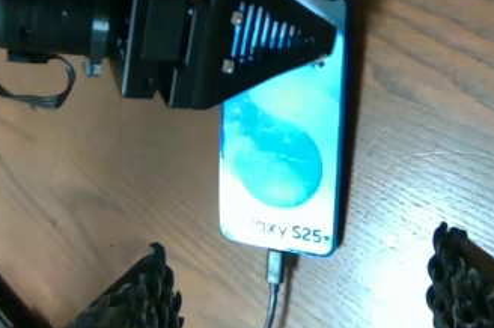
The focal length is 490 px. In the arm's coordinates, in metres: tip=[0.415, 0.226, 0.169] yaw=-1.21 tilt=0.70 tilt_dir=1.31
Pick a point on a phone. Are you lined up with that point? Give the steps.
Phone: pixel (282, 121)
Going straight down, the gripper lands at: (491, 165)
Gap right in the image ≈ -0.113 m
Gap up in the image ≈ 0.018 m
Image right, in the arm's axes = (cos(yaw), sin(yaw)) = (cos(-1.21), sin(-1.21)) = (0.353, -0.936)
Image up, in the arm's axes = (-sin(yaw), cos(yaw)) = (0.936, 0.353)
Move = gap right × image right + gap up × image up = -0.113 × (0.353, -0.936) + 0.018 × (0.936, 0.353) = (-0.023, 0.112) m
New position = tip + move = (0.415, 0.226) + (-0.023, 0.112) = (0.392, 0.338) m
Distance to move = √((-0.023)² + 0.112²) = 0.114 m
Lined up (within 0.02 m)? 0.114 ≥ 0.02, so no
